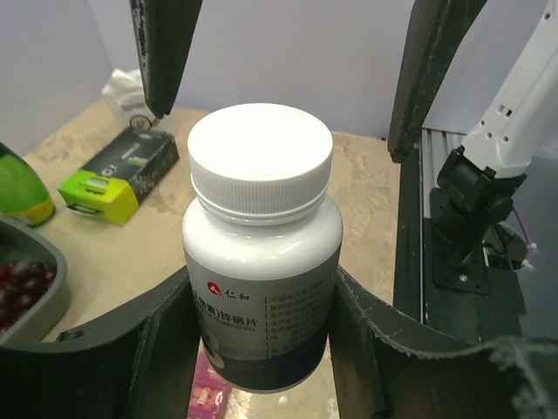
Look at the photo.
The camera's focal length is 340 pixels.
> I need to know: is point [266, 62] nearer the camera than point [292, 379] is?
Nope
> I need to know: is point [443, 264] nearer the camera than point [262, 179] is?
Nope
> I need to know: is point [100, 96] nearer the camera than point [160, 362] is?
Nope
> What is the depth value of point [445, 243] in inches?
Approx. 19.6 in
